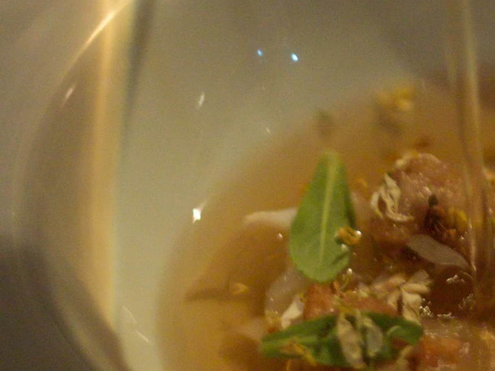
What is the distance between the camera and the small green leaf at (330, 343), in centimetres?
24.1
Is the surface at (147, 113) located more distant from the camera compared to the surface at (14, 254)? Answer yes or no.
yes
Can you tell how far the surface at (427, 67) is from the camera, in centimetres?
30.2
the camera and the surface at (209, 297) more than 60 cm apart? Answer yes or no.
no
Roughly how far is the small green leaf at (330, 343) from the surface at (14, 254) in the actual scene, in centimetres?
4.4
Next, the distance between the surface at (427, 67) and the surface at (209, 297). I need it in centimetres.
5.8
